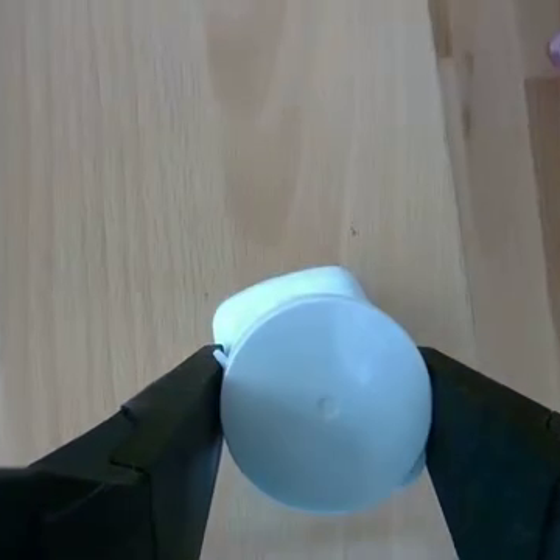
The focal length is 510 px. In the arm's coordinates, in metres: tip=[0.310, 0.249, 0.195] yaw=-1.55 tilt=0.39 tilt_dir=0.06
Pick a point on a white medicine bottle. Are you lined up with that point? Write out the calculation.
White medicine bottle: at (321, 399)
Going straight down, the gripper lands at: (328, 372)
Gap right in the picture ≈ -0.003 m
Gap up in the picture ≈ -0.002 m
Picture right, in the arm's axes = (cos(yaw), sin(yaw)) = (cos(-1.55), sin(-1.55)) = (0.021, -1.000)
Picture up, in the arm's axes = (-sin(yaw), cos(yaw)) = (1.000, 0.021)
Move = gap right * picture right + gap up * picture up = -0.003 * (0.021, -1.000) + (-0.002) * (1.000, 0.021) = (-0.002, 0.003) m
New position = tip + move = (0.310, 0.249) + (-0.002, 0.003) = (0.308, 0.252) m
Distance to move = sqrt((-0.002)^2 + 0.003^2) = 0.004 m
Lined up (within 0.02 m)? 0.004 < 0.02, so yes
